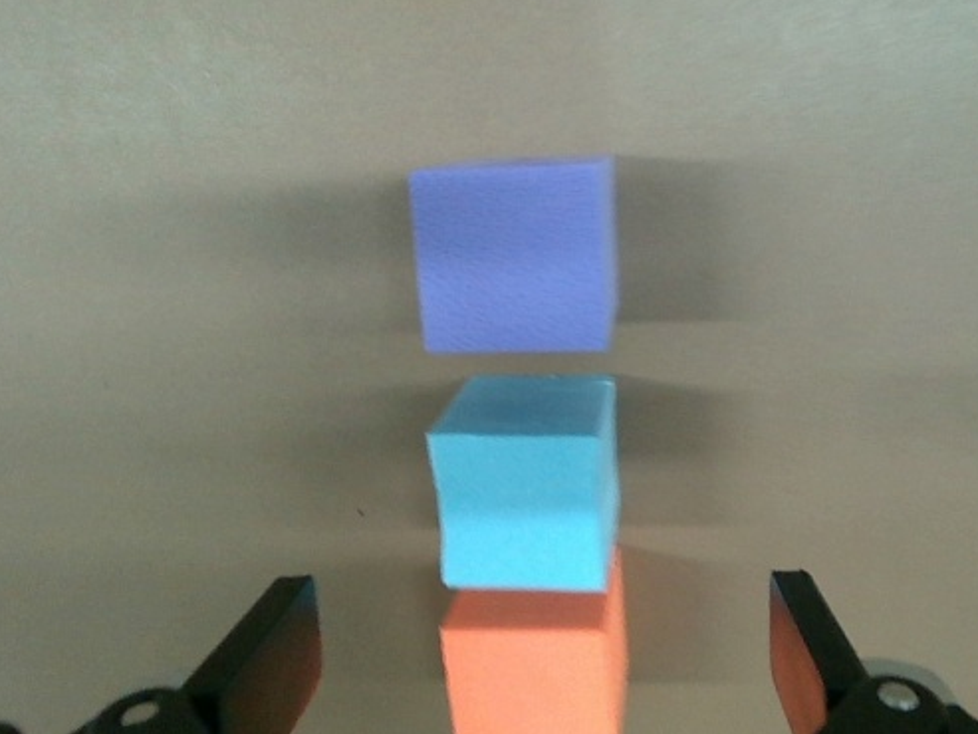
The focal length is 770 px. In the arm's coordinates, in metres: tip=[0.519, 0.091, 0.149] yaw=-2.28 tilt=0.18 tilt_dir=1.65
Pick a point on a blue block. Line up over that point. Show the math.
Blue block: at (522, 445)
Going straight down, the gripper lands at: (596, 419)
Error right in the picture: about -0.022 m
Error up in the picture: about -0.005 m
Picture right, in the arm's axes = (cos(yaw), sin(yaw)) = (cos(-2.28), sin(-2.28)) = (-0.651, -0.759)
Picture up, in the arm's axes = (-sin(yaw), cos(yaw)) = (0.759, -0.651)
Move = error right * picture right + error up * picture up = -0.022 * (-0.651, -0.759) + (-0.005) * (0.759, -0.651) = (0.011, 0.020) m
Goal = tip + move = (0.519, 0.091) + (0.011, 0.020) = (0.530, 0.111) m
Distance to move = sqrt(0.011^2 + 0.020^2) = 0.023 m
Lined up to begin with (within 0.02 m)? 0.023 >= 0.02, so no
